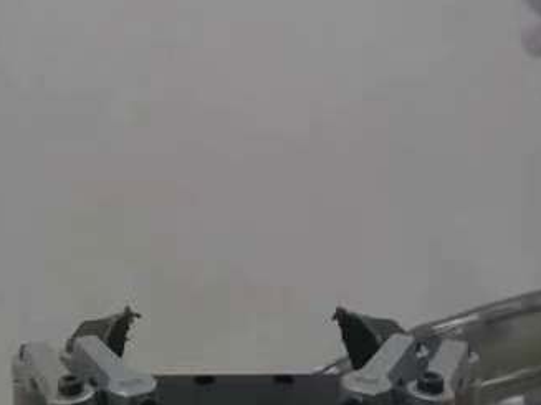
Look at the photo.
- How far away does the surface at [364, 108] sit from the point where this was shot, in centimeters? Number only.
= 85.0
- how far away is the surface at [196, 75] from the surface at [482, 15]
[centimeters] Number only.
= 51.4
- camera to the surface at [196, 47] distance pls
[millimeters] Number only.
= 781
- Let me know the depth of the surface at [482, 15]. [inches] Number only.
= 37.7
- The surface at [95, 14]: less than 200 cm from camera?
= yes
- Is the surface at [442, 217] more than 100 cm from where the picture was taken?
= no
